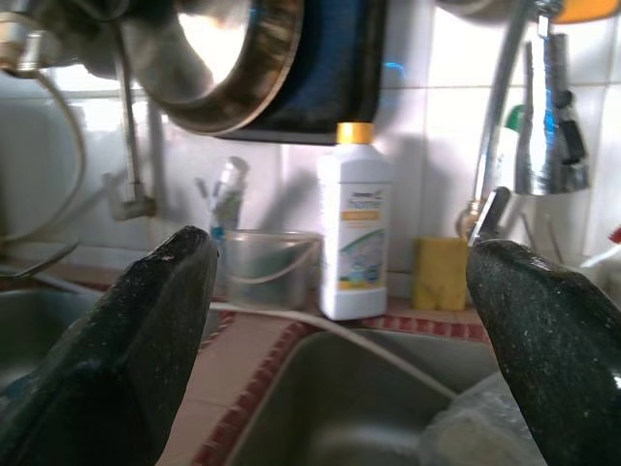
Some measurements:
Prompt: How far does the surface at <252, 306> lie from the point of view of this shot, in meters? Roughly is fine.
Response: approximately 0.46 meters

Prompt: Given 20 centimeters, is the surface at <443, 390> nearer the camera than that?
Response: nope

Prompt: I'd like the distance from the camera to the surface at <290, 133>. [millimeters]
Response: approximately 497 millimeters

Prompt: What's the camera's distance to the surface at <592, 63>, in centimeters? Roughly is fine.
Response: approximately 43 centimeters

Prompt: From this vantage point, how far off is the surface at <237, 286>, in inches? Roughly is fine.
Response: approximately 18 inches

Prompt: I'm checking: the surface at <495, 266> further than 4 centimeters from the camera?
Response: yep

